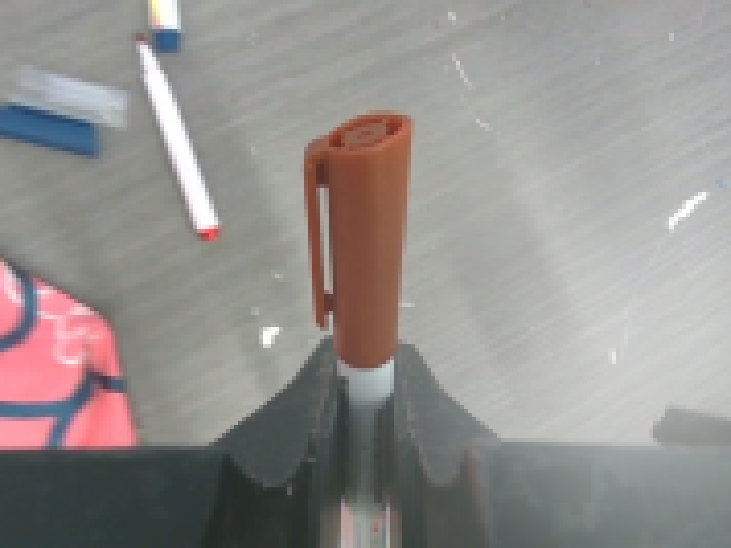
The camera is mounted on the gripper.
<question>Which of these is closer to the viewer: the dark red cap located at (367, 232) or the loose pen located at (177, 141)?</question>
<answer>dark red cap</answer>
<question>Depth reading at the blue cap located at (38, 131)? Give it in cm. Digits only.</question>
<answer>22.7</answer>
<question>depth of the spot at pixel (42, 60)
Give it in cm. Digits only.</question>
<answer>23.3</answer>
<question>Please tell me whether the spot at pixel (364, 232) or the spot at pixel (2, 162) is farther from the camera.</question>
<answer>spot at pixel (2, 162)</answer>
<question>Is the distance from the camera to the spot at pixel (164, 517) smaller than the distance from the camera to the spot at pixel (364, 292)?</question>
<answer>yes</answer>
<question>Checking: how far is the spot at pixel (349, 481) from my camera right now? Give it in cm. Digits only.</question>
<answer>11.4</answer>
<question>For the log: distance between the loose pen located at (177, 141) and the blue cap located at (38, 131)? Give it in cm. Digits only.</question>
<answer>5.2</answer>
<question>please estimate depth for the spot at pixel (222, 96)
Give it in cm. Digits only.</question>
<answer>25.3</answer>
